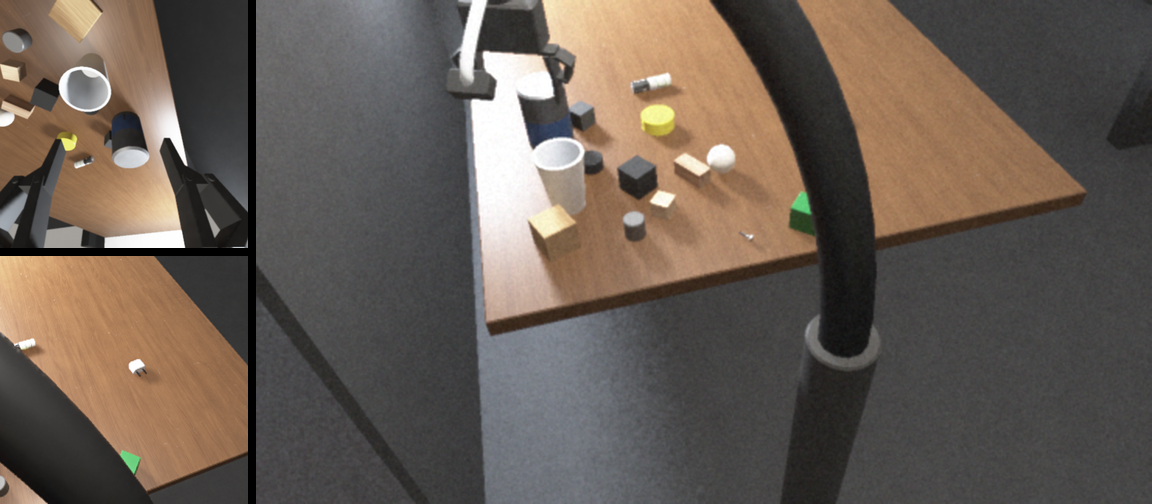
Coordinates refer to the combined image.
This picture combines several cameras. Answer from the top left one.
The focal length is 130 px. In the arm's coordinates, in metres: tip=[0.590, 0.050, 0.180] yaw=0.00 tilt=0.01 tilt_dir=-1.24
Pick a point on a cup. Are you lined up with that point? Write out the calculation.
Cup: at (86, 84)
Going straight down, the gripper lands at: (111, 71)
Gap right in the picture ≈ -0.047 m
Gap up in the picture ≈ -0.010 m
Picture right, in the arm's axes = (cos(yaw), sin(yaw)) = (cos(0.00), sin(0.00)) = (1.000, 0.000)
Picture up, in the arm's axes = (-sin(yaw), cos(yaw)) = (0.000, 1.000)
Move = gap right × picture right + gap up × picture up = -0.047 × (1.000, 0.000) + (-0.010) × (0.000, 1.000) = (-0.047, -0.010) m
New position = tip + move = (0.590, 0.050) + (-0.047, -0.010) = (0.543, 0.040) m
Length of the move = √((-0.047)² + (-0.010)²) = 0.048 m
Lined up (within 0.02 m)? 0.048 ≥ 0.02, so no
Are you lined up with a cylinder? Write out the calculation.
Cylinder: at (17, 40)
Going straight down, the gripper lands at: (111, 71)
Gap right in the picture ≈ -0.140 m
Gap up in the picture ≈ 0.066 m
Picture right, in the arm's axes = (cos(yaw), sin(yaw)) = (cos(0.00), sin(0.00)) = (1.000, 0.000)
Picture up, in the arm's axes = (-sin(yaw), cos(yaw)) = (0.000, 1.000)
Move = gap right × picture right + gap up × picture up = -0.140 × (1.000, 0.000) + 0.066 × (0.000, 1.000) = (-0.140, 0.066) m
New position = tip + move = (0.590, 0.050) + (-0.140, 0.066) = (0.450, 0.116) m
Length of the move = √((-0.140)² + 0.066²) = 0.155 m
Lined up (within 0.02 m)? 0.155 ≥ 0.02, so no
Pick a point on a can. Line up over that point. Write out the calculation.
Can: at (128, 141)
Going straight down, the gripper lands at: (111, 71)
Gap right in the picture ≈ 0.030 m
Gap up in the picture ≈ -0.099 m
Picture right, in the arm's axes = (cos(yaw), sin(yaw)) = (cos(0.00), sin(0.00)) = (1.000, 0.000)
Picture up, in the arm's axes = (-sin(yaw), cos(yaw)) = (0.000, 1.000)
Move = gap right × picture right + gap up × picture up = 0.030 × (1.000, 0.000) + (-0.099) × (0.000, 1.000) = (0.030, -0.099) m
New position = tip + move = (0.590, 0.050) + (0.030, -0.099) = (0.620, -0.049) m
Length of the move = √(0.030² + (-0.099)²) = 0.103 m
Lined up already (within 0.02 m)? 0.103 ≥ 0.02, so no
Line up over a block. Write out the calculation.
Block: at (75, 10)
Going straight down, the gripper lands at: (111, 71)
Gap right in the picture ≈ -0.044 m
Gap up in the picture ≈ 0.102 m
Picture right, in the arm's axes = (cos(yaw), sin(yaw)) = (cos(0.00), sin(0.00)) = (1.000, 0.000)
Picture up, in the arm's axes = (-sin(yaw), cos(yaw)) = (0.000, 1.000)
Move = gap right × picture right + gap up × picture up = -0.044 × (1.000, 0.000) + 0.102 × (0.000, 1.000) = (-0.044, 0.102) m
New position = tip + move = (0.590, 0.050) + (-0.044, 0.102) = (0.546, 0.152) m
Length of the move = √((-0.044)² + 0.102²) = 0.111 m
Lined up already (within 0.02 m)? 0.111 ≥ 0.02, so no
